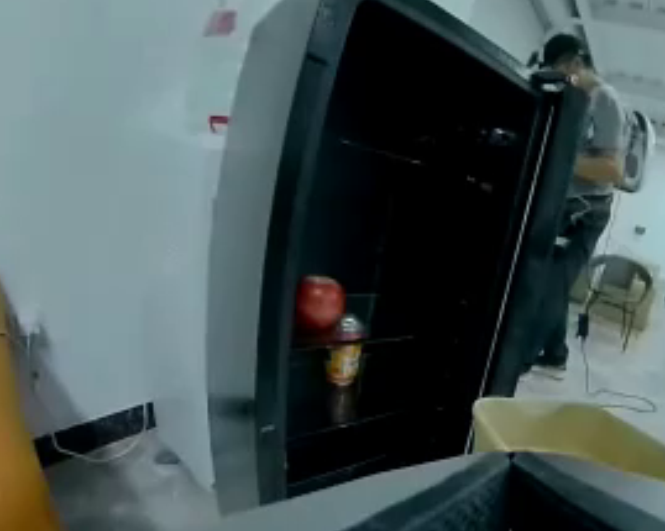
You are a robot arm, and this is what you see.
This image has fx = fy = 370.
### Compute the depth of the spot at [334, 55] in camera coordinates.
34.6 cm

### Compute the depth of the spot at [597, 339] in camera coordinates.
205.9 cm

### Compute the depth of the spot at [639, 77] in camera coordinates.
277.0 cm

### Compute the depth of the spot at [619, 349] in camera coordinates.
192.0 cm

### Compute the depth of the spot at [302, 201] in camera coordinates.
37.7 cm

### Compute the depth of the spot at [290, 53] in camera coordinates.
37.6 cm

